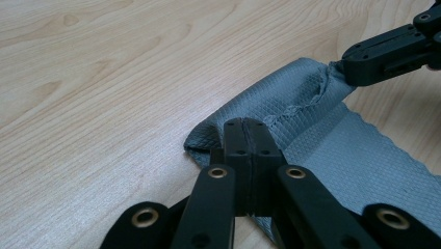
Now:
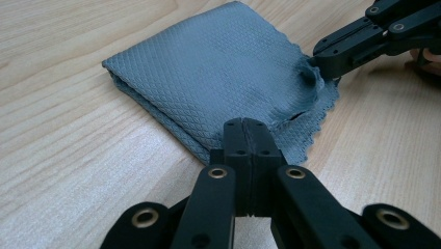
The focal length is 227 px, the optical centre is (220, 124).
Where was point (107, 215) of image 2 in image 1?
out of view
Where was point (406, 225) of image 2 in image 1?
on the gripper
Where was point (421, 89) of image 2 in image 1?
out of view
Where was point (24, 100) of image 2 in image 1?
hidden
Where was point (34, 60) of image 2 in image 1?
[162, 179]
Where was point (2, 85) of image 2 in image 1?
hidden
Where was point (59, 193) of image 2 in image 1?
out of view
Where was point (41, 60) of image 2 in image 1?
[168, 179]
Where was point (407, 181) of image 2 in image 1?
out of view
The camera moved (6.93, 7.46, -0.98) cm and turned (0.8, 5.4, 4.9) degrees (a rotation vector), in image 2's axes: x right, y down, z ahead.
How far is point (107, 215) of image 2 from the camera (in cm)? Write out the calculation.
Same point in image 1: out of view, so can't triangulate
Depth ≈ 9.6 cm
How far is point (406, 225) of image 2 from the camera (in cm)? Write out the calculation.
Same point in image 1: it moves with the camera, so can't triangulate
Depth ≈ 5.2 cm
